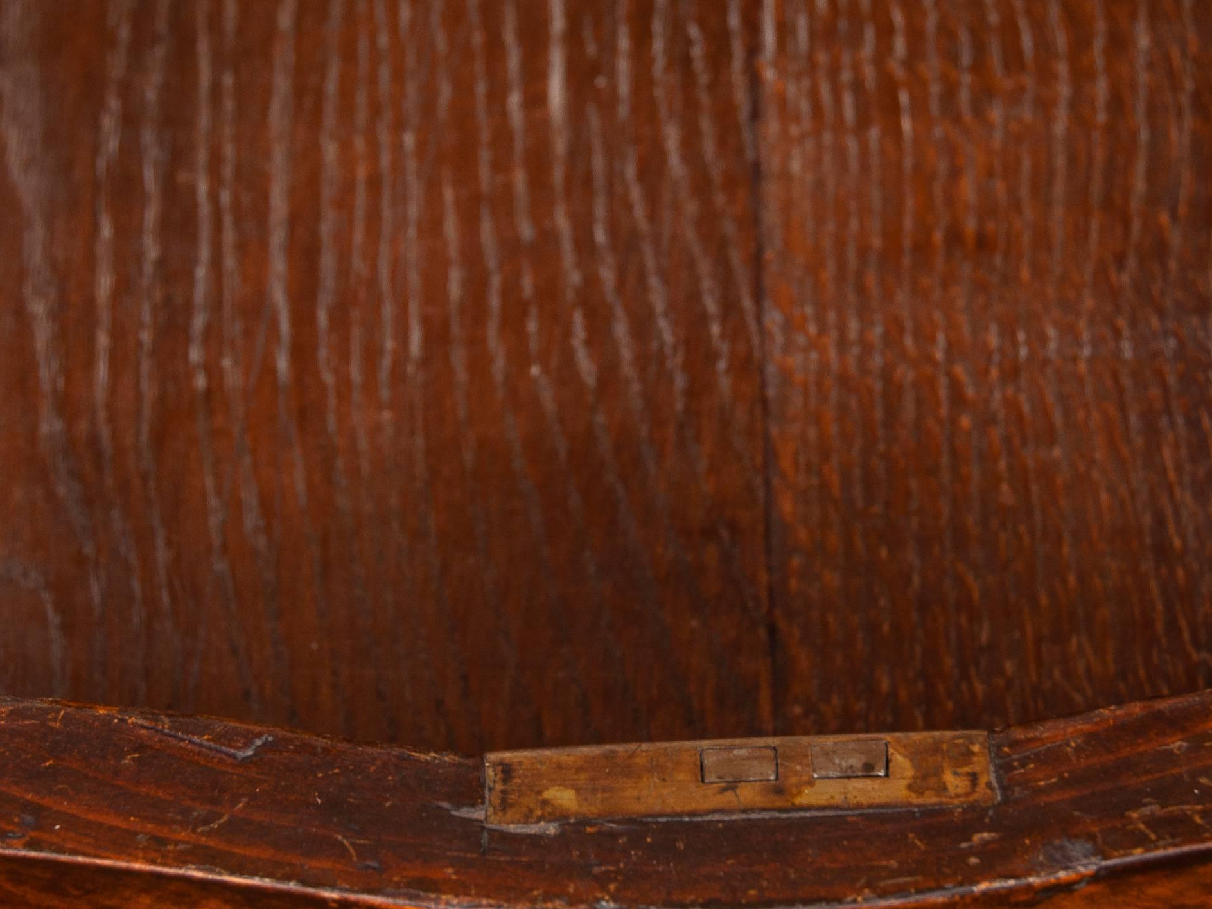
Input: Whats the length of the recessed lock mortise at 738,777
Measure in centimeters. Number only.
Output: 8.6
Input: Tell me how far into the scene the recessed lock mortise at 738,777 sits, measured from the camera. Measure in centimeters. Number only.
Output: 62.5
